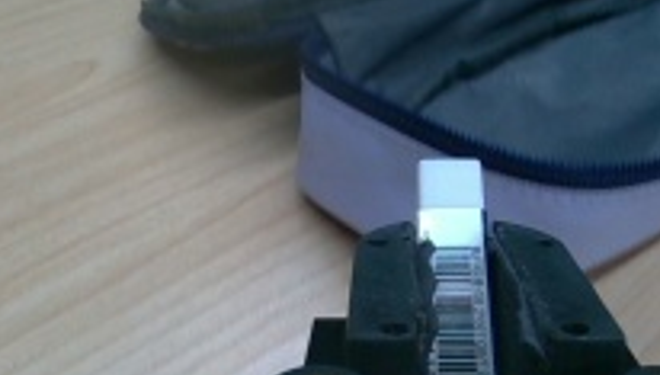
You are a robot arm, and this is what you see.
1. How far is the point at 408,126 from me, looking through this camera? Use meters.
The point at 408,126 has a depth from the camera of 0.162 metres.
2. How far does the camera sit from the point at 616,88? Use meters.
The point at 616,88 lies at roughly 0.246 metres from the camera.
3. The point at 113,258 closer than 0.13 metres to the lens?
No
4. which is nearer, the point at 389,4 or the point at 363,126
Depth-wise, of the point at 389,4 and the point at 363,126, the nearer is the point at 363,126.
5. If I'm looking through this camera, how far away is the point at 75,72? Use meters.
The estimated depth of the point at 75,72 from the camera is 0.265 metres.
6. i need the depth for the point at 1,139
Use meters.
The point at 1,139 sits 0.237 metres from the camera.
